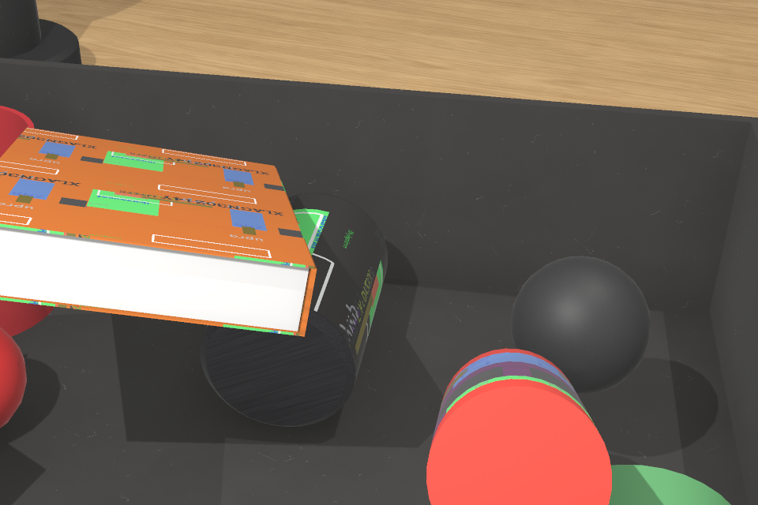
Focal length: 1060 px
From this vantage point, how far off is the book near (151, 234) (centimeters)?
Looking through the camera, the book near (151, 234) is about 38cm away.
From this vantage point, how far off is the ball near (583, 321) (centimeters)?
Looking through the camera, the ball near (583, 321) is about 41cm away.
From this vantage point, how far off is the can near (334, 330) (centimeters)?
Looking through the camera, the can near (334, 330) is about 48cm away.
